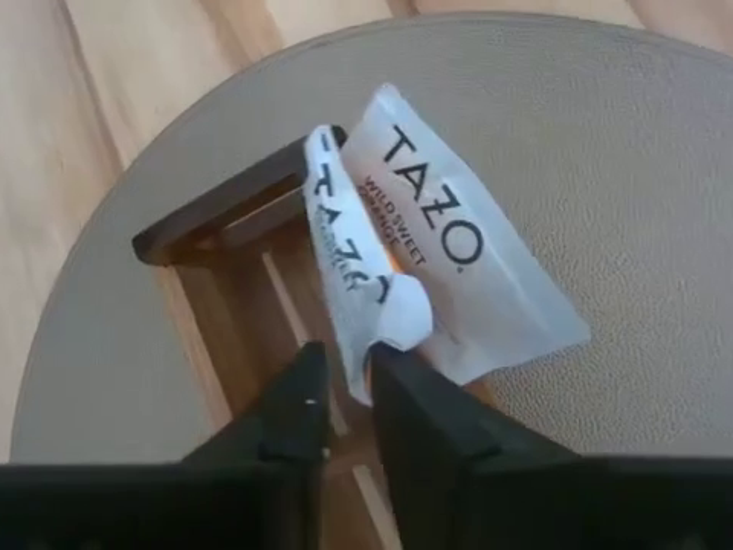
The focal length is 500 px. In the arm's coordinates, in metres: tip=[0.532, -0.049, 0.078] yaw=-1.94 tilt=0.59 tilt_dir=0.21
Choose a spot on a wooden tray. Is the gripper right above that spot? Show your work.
Wooden tray: pixel (229, 246)
Where the gripper would land: (356, 362)
Error right in the picture ~ -0.054 m
Error up in the picture ~ 0.037 m
Picture right, in the arm's axes = (cos(yaw), sin(yaw)) = (cos(-1.94), sin(-1.94)) = (-0.361, -0.933)
Picture up, in the arm's axes = (-sin(yaw), cos(yaw)) = (0.933, -0.361)
Move = error right * picture right + error up * picture up = -0.054 * (-0.361, -0.933) + 0.037 * (0.933, -0.361) = (0.054, 0.037) m
New position = tip + move = (0.532, -0.049) + (0.054, 0.037) = (0.586, -0.012) m
Distance to move = sqrt(0.054**2 + 0.037**2) = 0.065 m
Lined up (within 0.02 m)? 0.065 >= 0.02, so no
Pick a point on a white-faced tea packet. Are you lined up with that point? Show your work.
White-faced tea packet: pixel (509, 320)
Where the gripper would land: (356, 362)
Error right in the picture ~ 0.032 m
Error up in the picture ~ 0.009 m
Picture right, in the arm's axes = (cos(yaw), sin(yaw)) = (cos(-1.94), sin(-1.94)) = (-0.361, -0.933)
Picture up, in the arm's axes = (-sin(yaw), cos(yaw)) = (0.933, -0.361)
Move = error right * picture right + error up * picture up = 0.032 * (-0.361, -0.933) + 0.009 * (0.933, -0.361) = (-0.003, -0.033) m
New position = tip + move = (0.532, -0.049) + (-0.003, -0.033) = (0.529, -0.082) m
Distance to move = sqrt((-0.003)**2 + (-0.033)**2) = 0.033 m
Lined up (within 0.02 m)? 0.033 >= 0.02, so no
